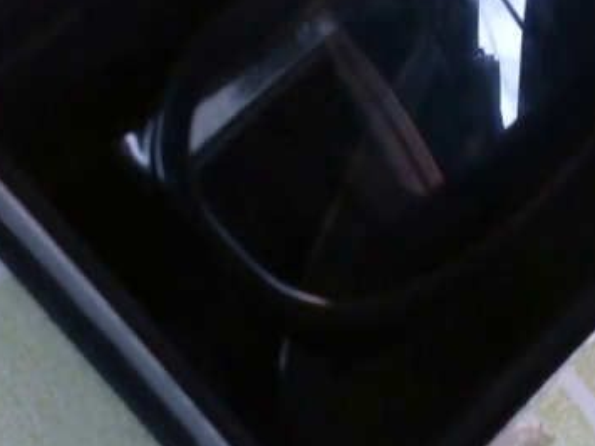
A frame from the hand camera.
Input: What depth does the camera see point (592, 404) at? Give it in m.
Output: 0.141 meters.
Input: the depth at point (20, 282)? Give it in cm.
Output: 13.8 centimeters or so.
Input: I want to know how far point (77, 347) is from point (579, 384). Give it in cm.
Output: ~7.0 centimeters
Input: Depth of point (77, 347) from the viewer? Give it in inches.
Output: The depth is 5.4 inches.
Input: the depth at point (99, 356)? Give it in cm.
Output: Estimated at 13.5 centimeters.
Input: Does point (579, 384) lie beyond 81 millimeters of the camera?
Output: yep
